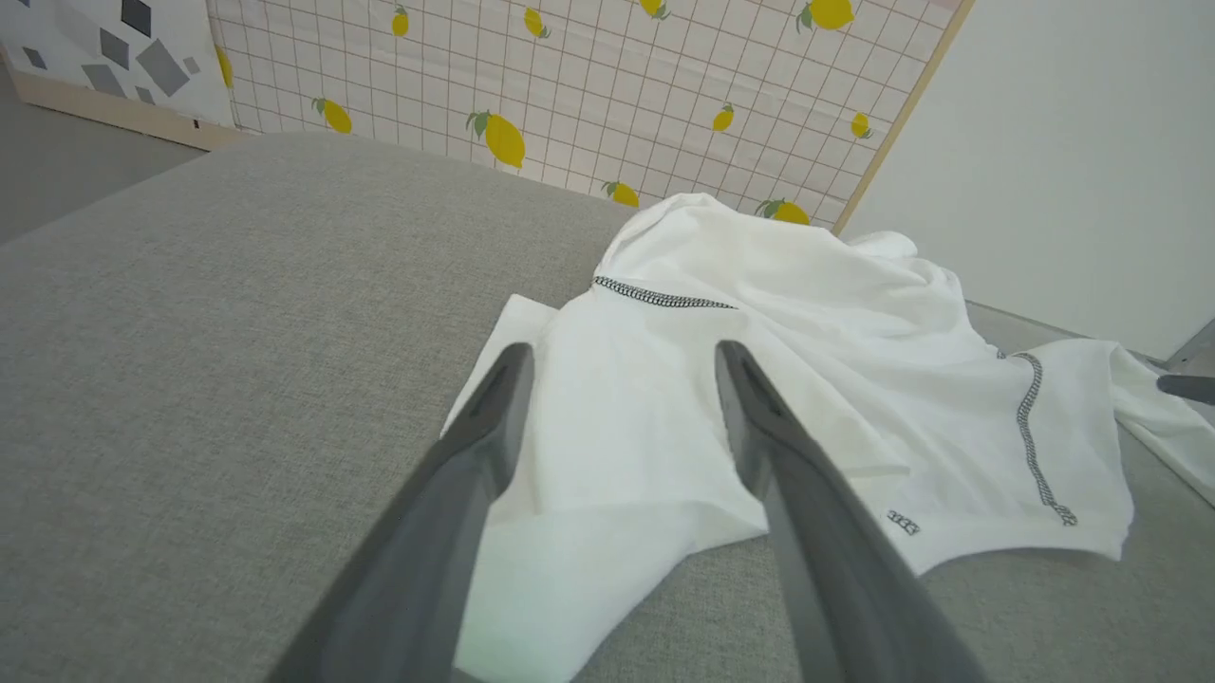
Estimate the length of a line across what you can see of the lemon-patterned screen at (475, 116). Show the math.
True size: about 131.4 cm
Edge pixels: (235, 116), (906, 116)
Size in the image = 906 - 235 = 671 px
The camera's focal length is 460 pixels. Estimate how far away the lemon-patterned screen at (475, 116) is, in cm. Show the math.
Distance = focal length * true size / size in the image = 460 * 131.4 / 671 = 90.1 cm
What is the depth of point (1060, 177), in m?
0.974
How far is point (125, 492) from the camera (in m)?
0.152
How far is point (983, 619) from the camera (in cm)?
18.5
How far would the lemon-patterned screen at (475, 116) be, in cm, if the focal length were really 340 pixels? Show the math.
Distance = focal length * true size / size in the image = 340 * 131.4 / 671 = 66.6 cm
